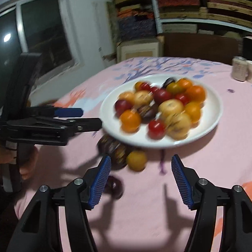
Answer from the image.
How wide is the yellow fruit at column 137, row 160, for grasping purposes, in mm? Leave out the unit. 30
